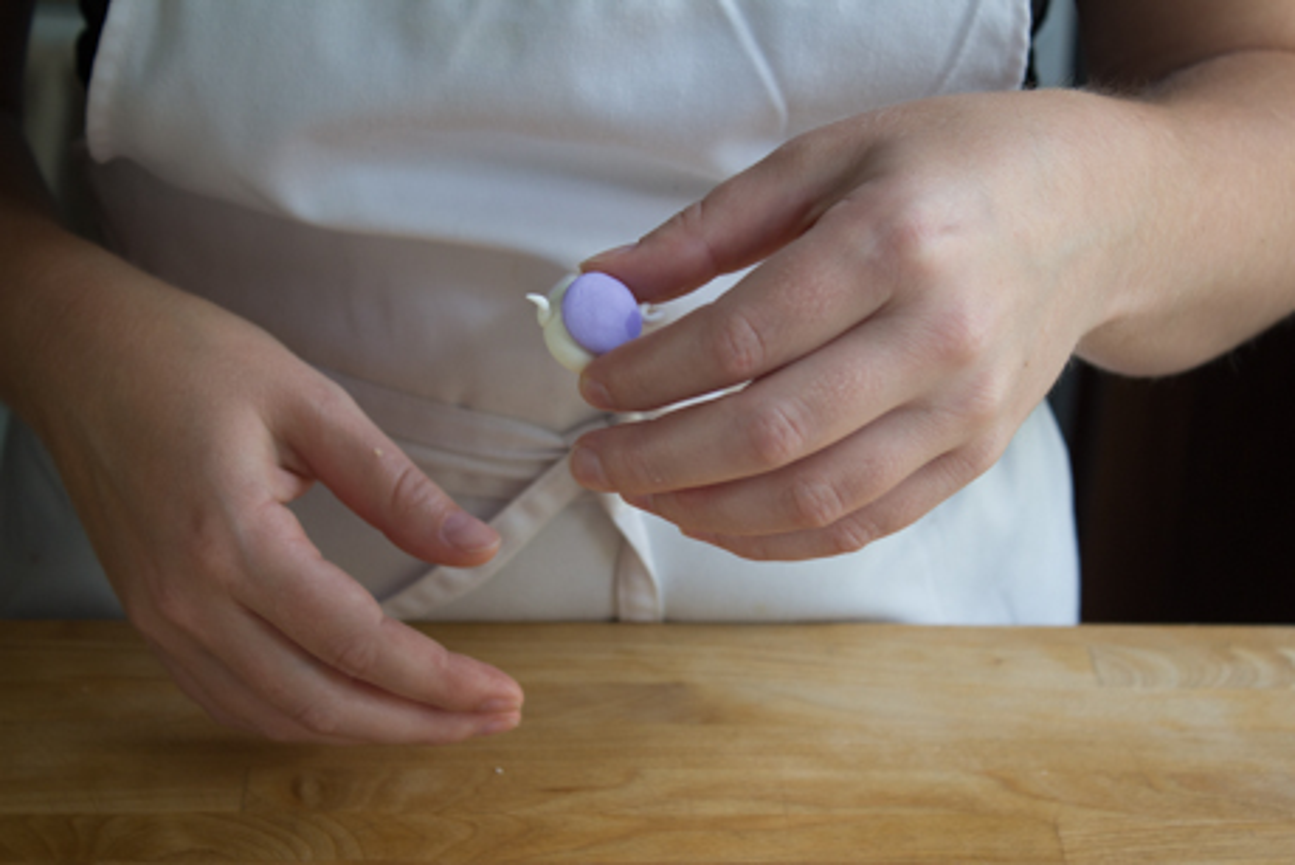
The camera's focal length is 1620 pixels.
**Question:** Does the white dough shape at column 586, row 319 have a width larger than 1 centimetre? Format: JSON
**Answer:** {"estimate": true}

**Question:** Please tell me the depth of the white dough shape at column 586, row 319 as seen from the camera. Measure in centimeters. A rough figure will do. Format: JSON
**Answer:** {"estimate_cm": 37}

